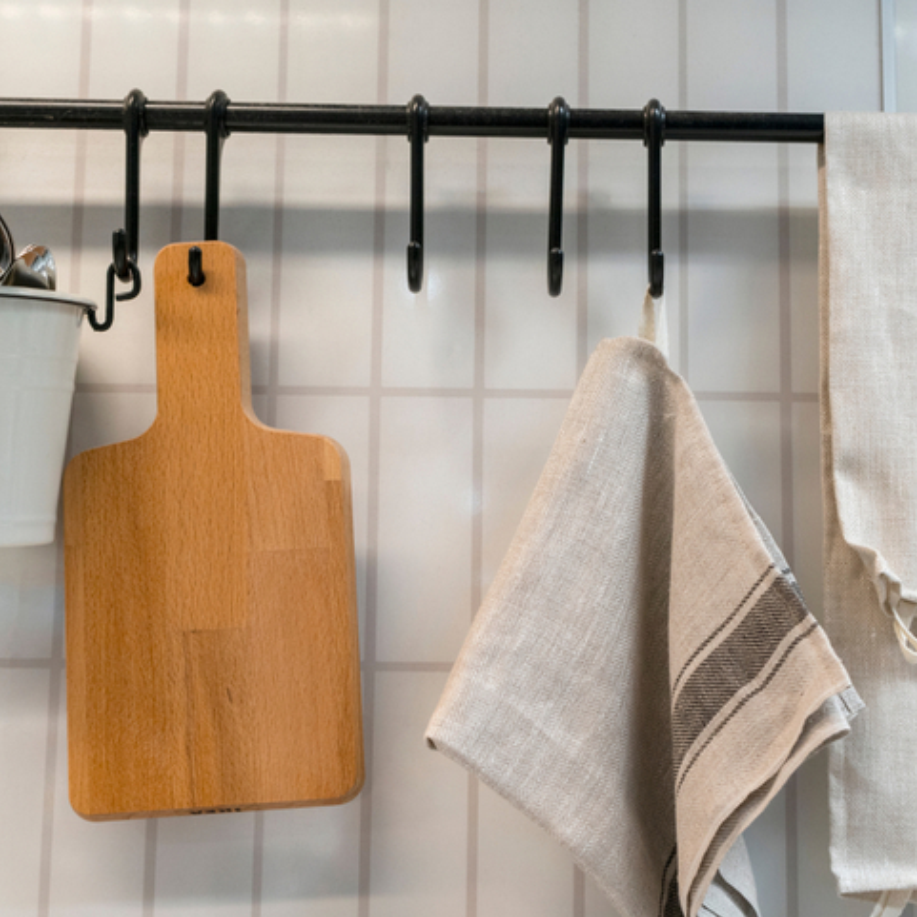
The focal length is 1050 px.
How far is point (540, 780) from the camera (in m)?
0.512
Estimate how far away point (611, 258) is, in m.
0.616
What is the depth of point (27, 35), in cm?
61.8
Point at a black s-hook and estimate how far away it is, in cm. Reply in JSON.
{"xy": [132, 218], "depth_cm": 56.2}
